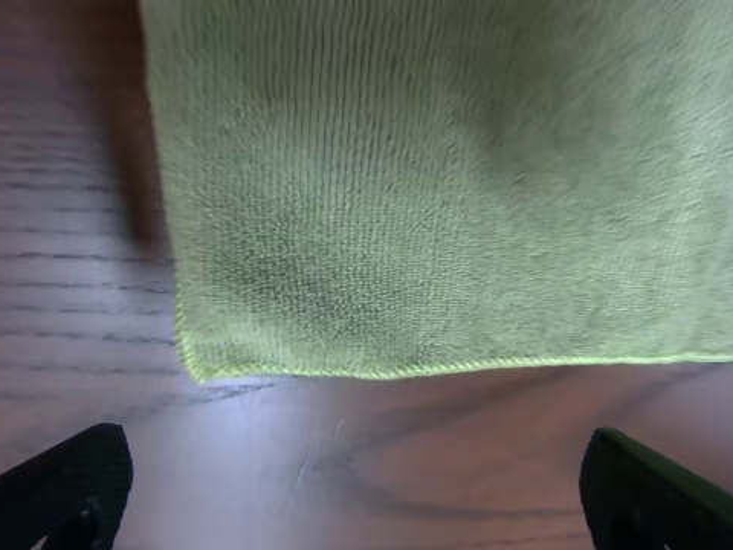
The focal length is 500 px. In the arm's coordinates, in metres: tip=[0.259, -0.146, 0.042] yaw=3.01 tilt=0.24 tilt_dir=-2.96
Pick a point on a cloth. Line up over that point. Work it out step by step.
Cloth: at (490, 184)
Where the gripper would land: (304, 324)
Error right in the picture ≈ 0.053 m
Error up in the picture ≈ 0.039 m
Picture right, in the arm's axes = (cos(yaw), sin(yaw)) = (cos(3.01), sin(3.01)) = (-0.991, 0.131)
Picture up, in the arm's axes = (-sin(yaw), cos(yaw)) = (-0.131, -0.991)
Move = error right · picture right + error up · picture up = 0.053 · (-0.991, 0.131) + 0.039 · (-0.131, -0.991) = (-0.058, -0.032) m
Goal = tip + move = (0.259, -0.146) + (-0.058, -0.032) = (0.201, -0.178) m
Distance to move = √((-0.058)² + (-0.032)²) = 0.066 m
Lined up before moving (within 0.02 m)? 0.066 ≥ 0.02, so no
